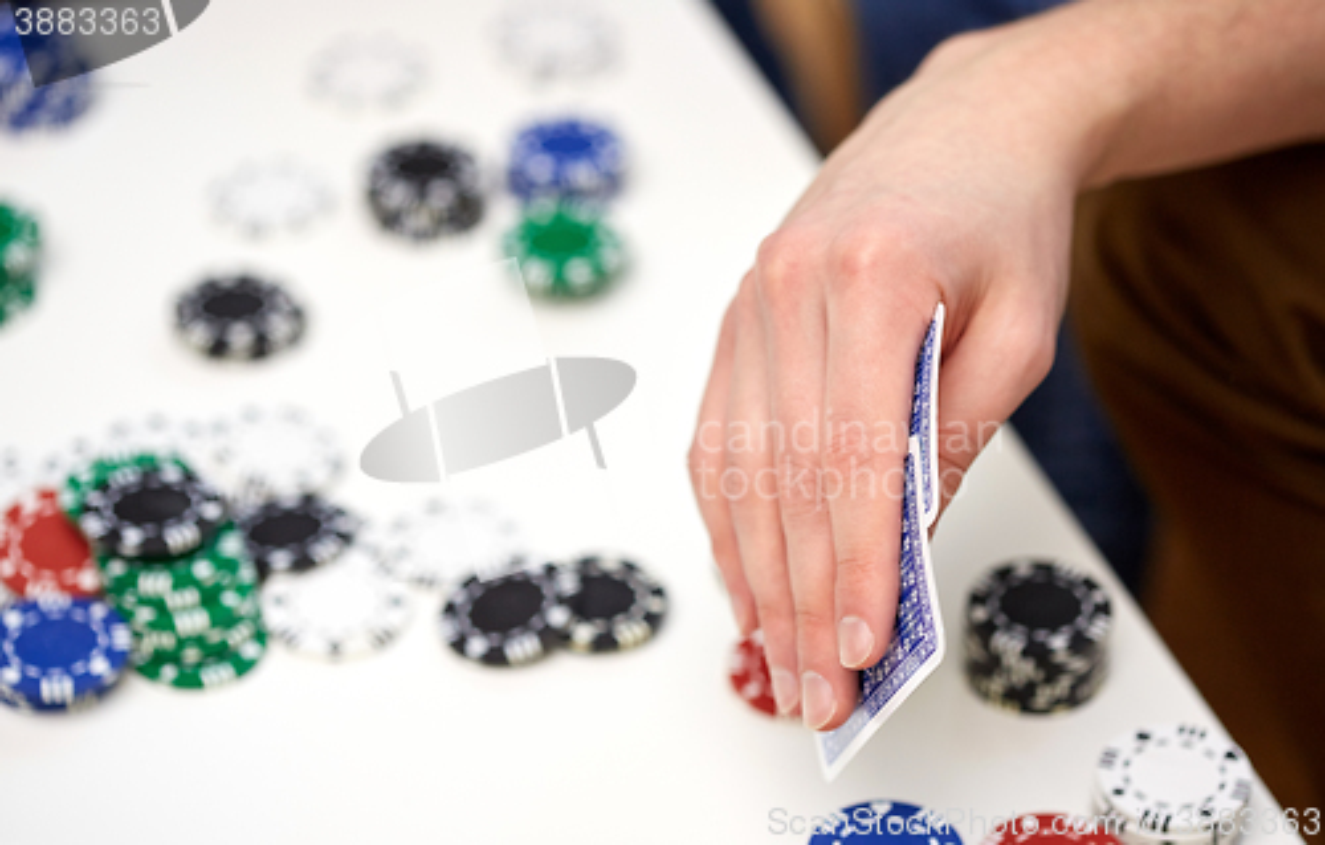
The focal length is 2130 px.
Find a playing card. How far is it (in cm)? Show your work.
Location: (907, 637)
Opposite edges: (830, 780), (918, 441)
Apparent size = √((918 − 830)² + (780 − 441)²) = 350 px
Actual size ≈ 8.0 cm
Depth = focal length × actual size ÷ apparent size = 2130 × 8.0 ÷ 350 = 48.7 cm
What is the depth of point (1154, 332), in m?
0.690
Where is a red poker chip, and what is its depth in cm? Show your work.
Location: (753, 674)
Opposite edges: (743, 639), (761, 711)
Apparent size = √((761 − 743)² + (711 − 639)²) = 74 px
Actual size ≈ 1.9 cm
Depth = focal length × actual size ÷ apparent size = 2130 × 1.9 ÷ 74 = 54.7 cm
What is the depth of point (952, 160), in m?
0.540
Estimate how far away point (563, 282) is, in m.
0.678
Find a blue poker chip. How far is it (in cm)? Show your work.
Location: (565, 162)
Opposite edges: (510, 168), (624, 160)
Apparent size = √((624 − 510)² + (168 − 160)²) = 114 px
Actual size ≈ 3.9 cm
Depth = focal length × actual size ÷ apparent size = 2130 × 3.9 ÷ 114 = 72.9 cm
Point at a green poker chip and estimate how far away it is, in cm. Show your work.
Location: (181, 573)
Opposite edges: (107, 589), (250, 560)
Apparent size = √((250 − 107)² + (589 − 560)²) = 146 px
Actual size ≈ 3.9 cm
Depth = focal length × actual size ÷ apparent size = 2130 × 3.9 ÷ 146 = 56.9 cm
